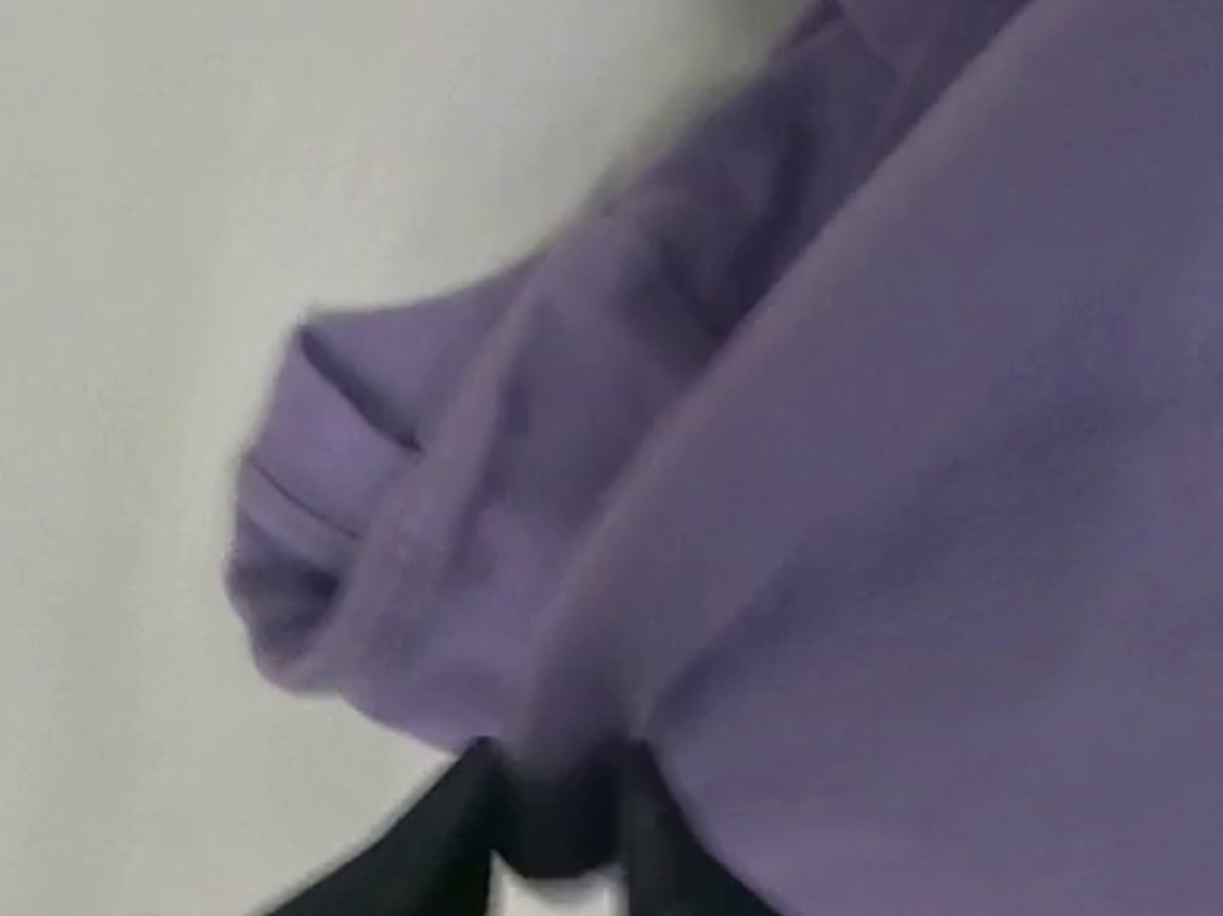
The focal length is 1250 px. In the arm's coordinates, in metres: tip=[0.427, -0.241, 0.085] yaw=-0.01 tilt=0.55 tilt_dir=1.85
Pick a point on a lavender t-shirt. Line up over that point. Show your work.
Lavender t-shirt: pixel (1057, 453)
Spot straight below the gripper: (553, 759)
Error right in the picture ≈ 0.060 m
Error up in the picture ≈ 0.032 m
Picture right, in the arm's axes = (cos(yaw), sin(yaw)) = (cos(-0.01), sin(-0.01)) = (1.000, -0.010)
Picture up, in the arm's axes = (-sin(yaw), cos(yaw)) = (0.010, 1.000)
Move = error right × picture right + error up × picture up = 0.060 × (1.000, -0.010) + 0.032 × (0.010, 1.000) = (0.060, 0.031) m
New position = tip + move = (0.427, -0.241) + (0.060, 0.031) = (0.487, -0.210) m
Distance to move = √(0.060² + 0.031²) = 0.068 m
Already lined up (within 0.02 m)? 0.068 ≥ 0.02, so no
